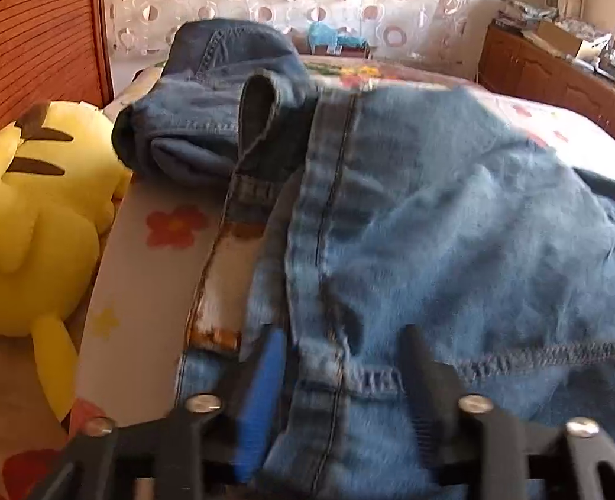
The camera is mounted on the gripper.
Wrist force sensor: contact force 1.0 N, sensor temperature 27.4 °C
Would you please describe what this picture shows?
Blue denim garments lie on a surface with a floral cover, with a yellow plush toy on the left, wooden furniture on both sides and the dark jaws of a gripper in the foreground.
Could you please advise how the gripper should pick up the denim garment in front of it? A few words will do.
Pinch a fold firmly and lift slowly.
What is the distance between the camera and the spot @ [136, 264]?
About 20cm.
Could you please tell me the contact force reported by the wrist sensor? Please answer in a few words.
The contact force is 1.0 N.
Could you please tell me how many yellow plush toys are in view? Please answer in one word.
One
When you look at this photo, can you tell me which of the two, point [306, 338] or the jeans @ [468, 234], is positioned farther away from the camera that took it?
The jeans @ [468, 234], I'd say.
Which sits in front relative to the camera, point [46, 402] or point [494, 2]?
The closer one is point [46, 402].
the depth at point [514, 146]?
Around 23cm.
